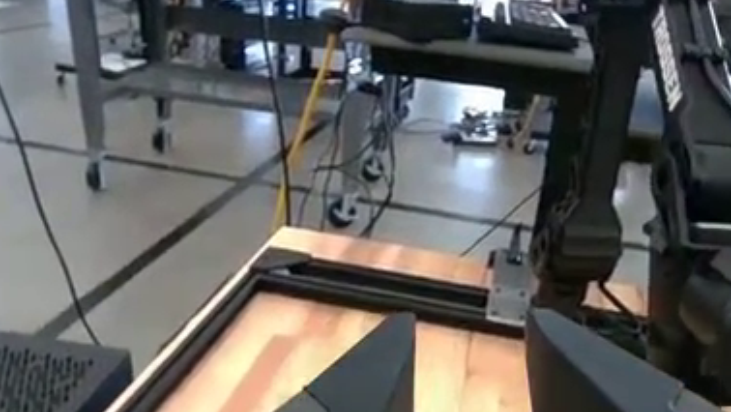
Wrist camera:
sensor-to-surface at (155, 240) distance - 2.49 m
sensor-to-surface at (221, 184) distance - 3.05 m
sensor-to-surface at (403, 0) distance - 0.96 m
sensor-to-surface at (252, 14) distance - 3.18 m
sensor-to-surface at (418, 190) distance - 3.19 m
